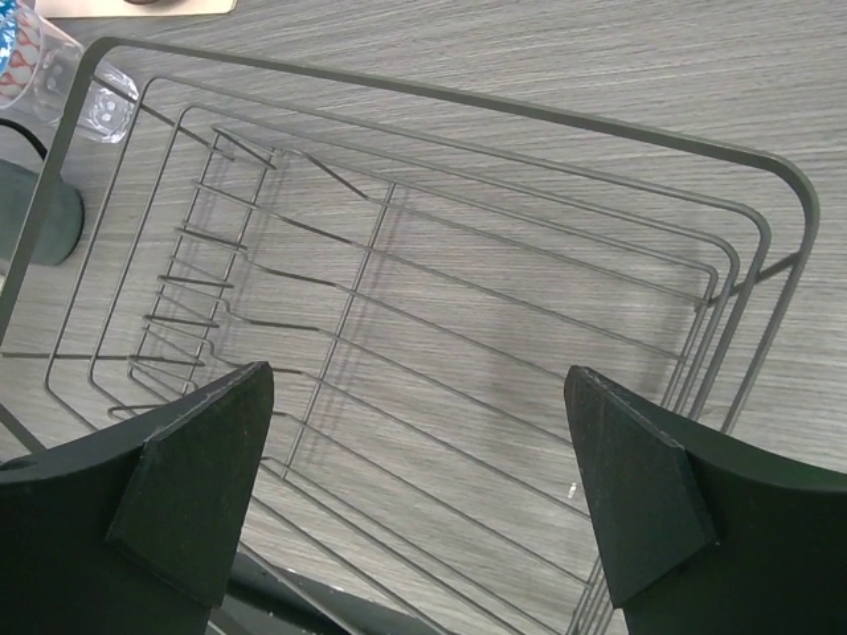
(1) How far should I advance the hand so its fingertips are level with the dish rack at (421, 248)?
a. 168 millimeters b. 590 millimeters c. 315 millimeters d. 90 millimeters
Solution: a. 168 millimeters
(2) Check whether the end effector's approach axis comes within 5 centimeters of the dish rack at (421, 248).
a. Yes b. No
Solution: b. No
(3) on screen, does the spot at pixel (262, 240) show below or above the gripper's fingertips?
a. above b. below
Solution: a. above
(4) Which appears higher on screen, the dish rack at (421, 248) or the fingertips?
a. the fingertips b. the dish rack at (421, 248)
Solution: b. the dish rack at (421, 248)
